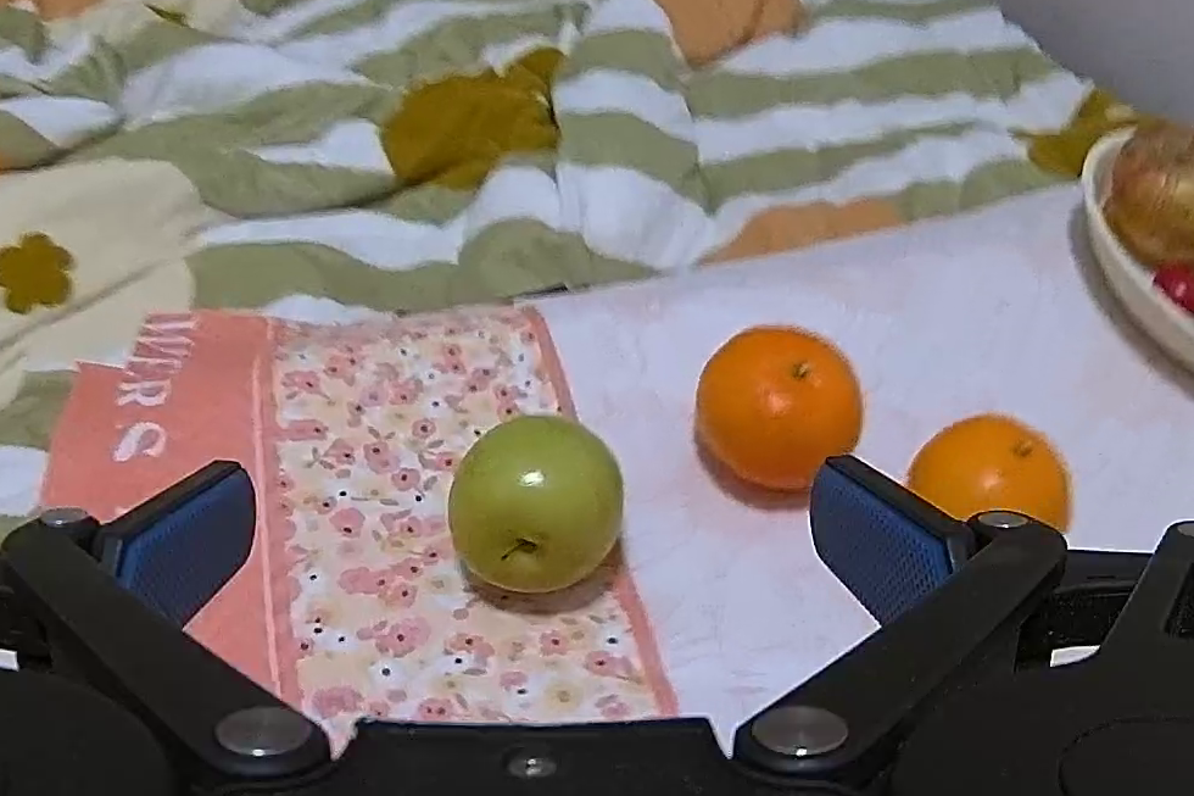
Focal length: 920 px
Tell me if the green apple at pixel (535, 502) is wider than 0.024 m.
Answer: Yes.
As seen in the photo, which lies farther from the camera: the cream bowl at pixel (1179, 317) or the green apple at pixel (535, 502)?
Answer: When the cream bowl at pixel (1179, 317) and the green apple at pixel (535, 502) are compared by camera distance, the farther is the cream bowl.
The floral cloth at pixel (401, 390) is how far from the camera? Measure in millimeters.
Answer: The distance from the camera to the floral cloth at pixel (401, 390) is 335 mm.
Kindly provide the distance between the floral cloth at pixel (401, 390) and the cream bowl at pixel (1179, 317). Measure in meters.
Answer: The vector from the floral cloth at pixel (401, 390) to the cream bowl at pixel (1179, 317) has a length of 0.327 m.
